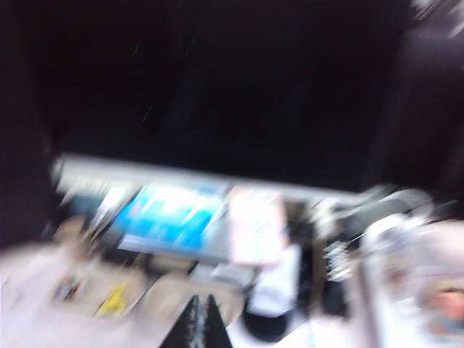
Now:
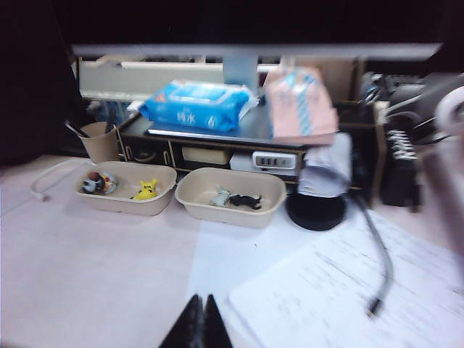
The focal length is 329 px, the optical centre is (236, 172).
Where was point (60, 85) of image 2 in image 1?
[42, 193]
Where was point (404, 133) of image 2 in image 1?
[341, 248]
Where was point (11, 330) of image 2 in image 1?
out of view
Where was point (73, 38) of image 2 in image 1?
[59, 154]
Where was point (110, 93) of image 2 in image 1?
[87, 182]
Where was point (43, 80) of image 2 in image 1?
[27, 190]
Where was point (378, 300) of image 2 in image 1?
out of view
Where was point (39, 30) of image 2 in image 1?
[28, 150]
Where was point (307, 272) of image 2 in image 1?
out of view
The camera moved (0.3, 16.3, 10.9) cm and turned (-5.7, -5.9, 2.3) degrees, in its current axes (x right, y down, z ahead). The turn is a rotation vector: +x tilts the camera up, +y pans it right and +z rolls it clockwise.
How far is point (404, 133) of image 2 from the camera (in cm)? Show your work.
Match in image 1: (341, 248)
Lens distortion: small
Corrected for the turn = (341, 248) rotated by (5.7, 5.9, -2.3) degrees = (380, 211)
Disparity in y = 211 - 133 = 78 px
Pixels from centre = 211 - 172 = 39 px
Depth = (focal length * move down - pixels from centre * move ahead) / disparity = (329 * 16.3 - 39 * 10.9) / 78 = (5362.7 - 425.1) / 78 = 4937.6 / 78 = 63.3 cm
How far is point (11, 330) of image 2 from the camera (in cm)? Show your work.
Match in image 1: out of view, so can't triangulate
Estimated depth ≈ 42.2 cm
